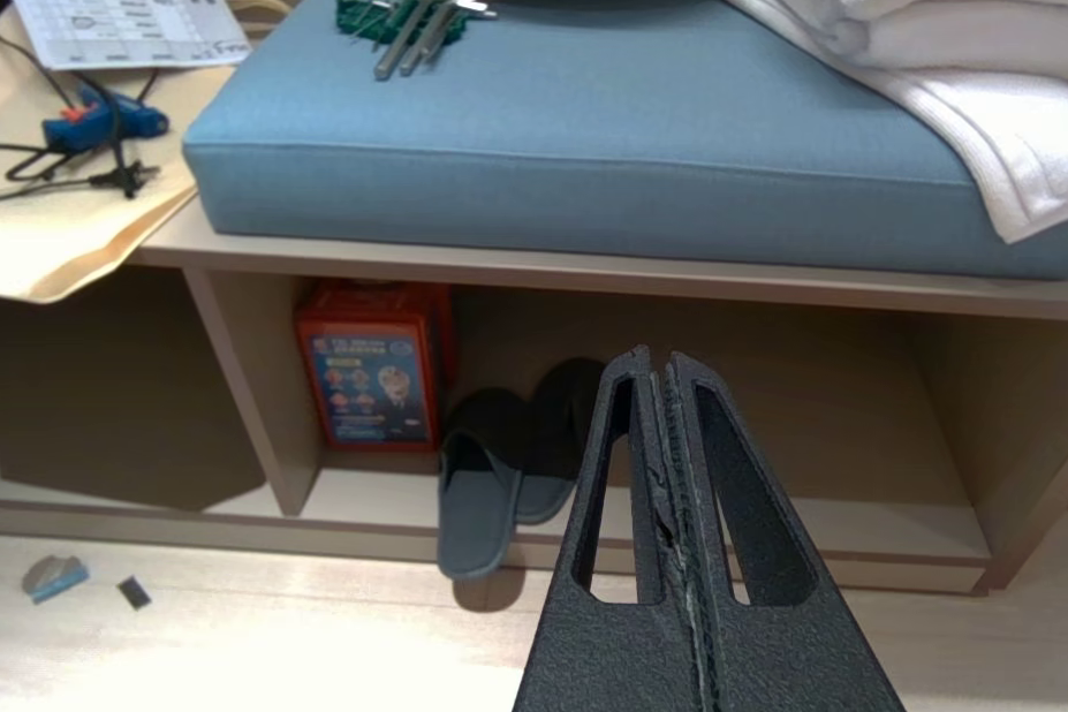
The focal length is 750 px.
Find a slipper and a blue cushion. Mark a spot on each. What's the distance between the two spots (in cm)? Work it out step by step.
Slipper: pixel (484, 448), depth ~ 84.1 cm
Blue cushion: pixel (622, 126), depth ~ 58.0 cm
Difference in the image plane ~ 30.7 cm
Depth difference = 84.1 - 58.0 = 26.1 cm
Distance = sqrt(difference in the image plane**2 + depth difference**2) = sqrt(30.7**2 + 26.1**2) = 40.3 cm
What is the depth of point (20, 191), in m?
0.641
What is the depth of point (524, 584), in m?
0.884
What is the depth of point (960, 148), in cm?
57.0
